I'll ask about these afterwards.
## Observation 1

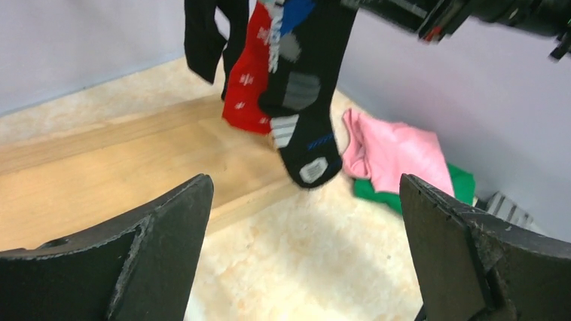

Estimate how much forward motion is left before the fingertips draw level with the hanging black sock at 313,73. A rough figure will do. About 20 cm, forward only.
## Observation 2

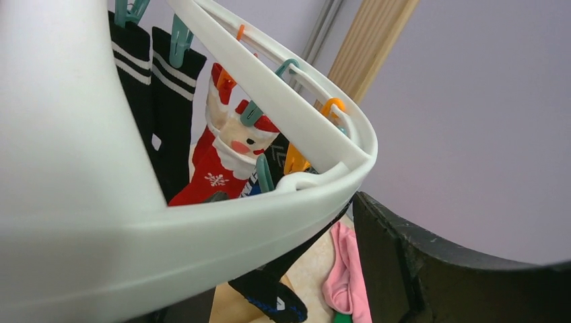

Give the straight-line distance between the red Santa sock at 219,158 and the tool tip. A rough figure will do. 17 cm in a straight line.
